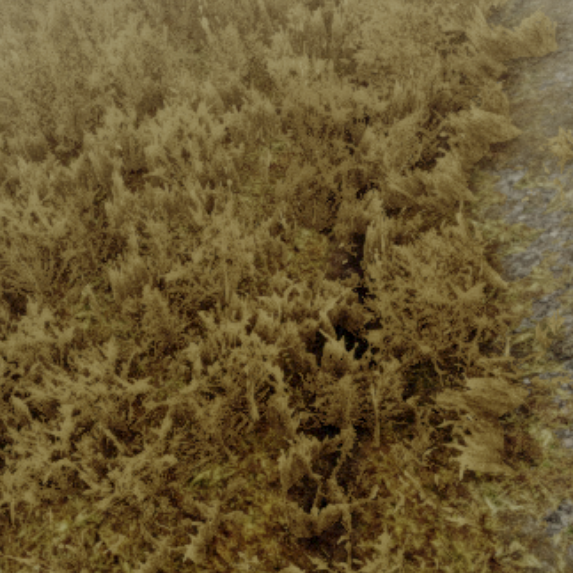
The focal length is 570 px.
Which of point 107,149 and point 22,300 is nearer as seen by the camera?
point 22,300

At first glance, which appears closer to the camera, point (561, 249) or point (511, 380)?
point (511, 380)

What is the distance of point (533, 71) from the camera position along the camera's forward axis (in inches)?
158

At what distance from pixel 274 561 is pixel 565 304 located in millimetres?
1880

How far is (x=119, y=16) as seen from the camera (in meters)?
4.60

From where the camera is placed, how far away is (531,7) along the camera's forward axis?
172 inches

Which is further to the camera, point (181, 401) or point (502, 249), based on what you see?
point (502, 249)

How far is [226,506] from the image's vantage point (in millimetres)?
2741

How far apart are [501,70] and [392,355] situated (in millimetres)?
2108

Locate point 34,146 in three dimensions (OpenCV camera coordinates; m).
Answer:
(-1.91, -1.04, 4.21)

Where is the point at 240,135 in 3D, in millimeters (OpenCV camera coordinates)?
(-363, -1069, 4273)

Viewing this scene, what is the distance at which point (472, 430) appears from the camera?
2666mm

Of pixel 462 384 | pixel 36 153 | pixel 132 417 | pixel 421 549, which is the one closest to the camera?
pixel 421 549

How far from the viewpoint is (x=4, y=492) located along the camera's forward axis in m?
2.23

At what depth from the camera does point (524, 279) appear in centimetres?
317

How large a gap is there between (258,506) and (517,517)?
1167mm

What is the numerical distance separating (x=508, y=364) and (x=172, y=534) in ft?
6.14

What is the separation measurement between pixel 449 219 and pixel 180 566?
253 centimetres

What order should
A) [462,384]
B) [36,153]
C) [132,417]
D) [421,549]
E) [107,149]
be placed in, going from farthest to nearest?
[36,153]
[107,149]
[132,417]
[462,384]
[421,549]

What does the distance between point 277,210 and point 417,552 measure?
6.71ft

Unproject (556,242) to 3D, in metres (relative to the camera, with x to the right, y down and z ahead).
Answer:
(1.37, -0.20, 3.18)

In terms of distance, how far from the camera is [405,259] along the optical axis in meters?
3.23

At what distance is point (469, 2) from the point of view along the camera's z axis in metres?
4.53
